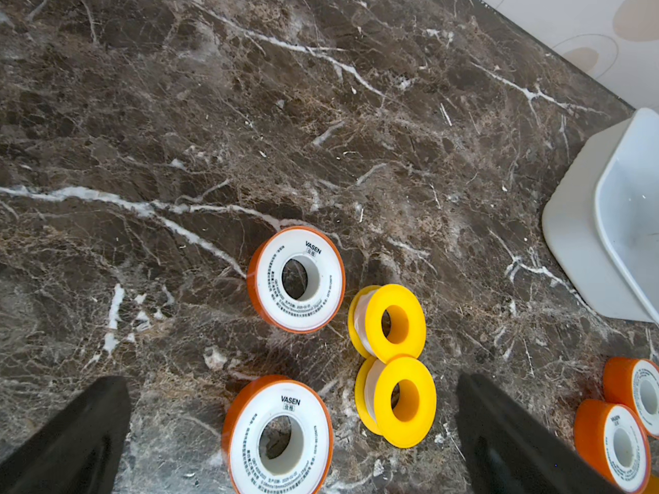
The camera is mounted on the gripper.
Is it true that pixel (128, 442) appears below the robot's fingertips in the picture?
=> yes
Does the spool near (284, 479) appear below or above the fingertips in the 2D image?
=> below
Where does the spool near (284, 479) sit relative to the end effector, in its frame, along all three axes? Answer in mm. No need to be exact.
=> 3 mm left / 163 mm down / 58 mm forward
